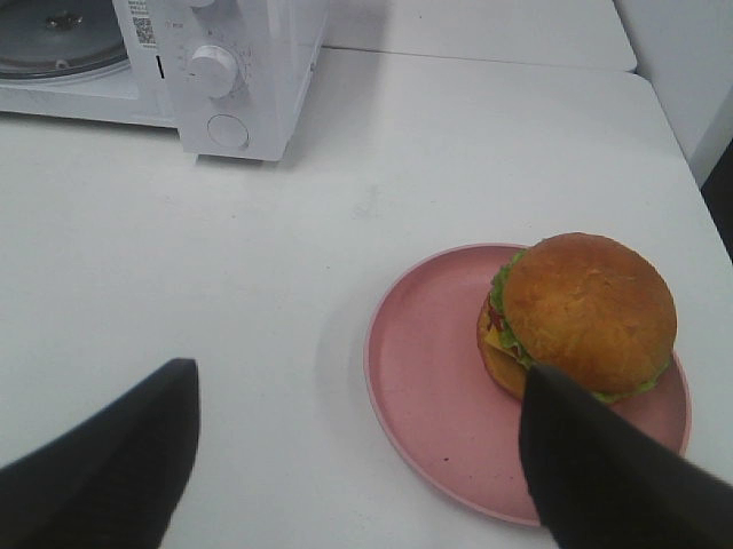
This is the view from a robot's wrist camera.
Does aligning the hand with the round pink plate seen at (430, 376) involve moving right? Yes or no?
Yes.
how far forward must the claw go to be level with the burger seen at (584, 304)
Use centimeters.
20 centimeters.
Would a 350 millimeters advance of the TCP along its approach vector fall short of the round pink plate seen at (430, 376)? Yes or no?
No.
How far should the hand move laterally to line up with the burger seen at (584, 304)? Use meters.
Right 0.13 meters.
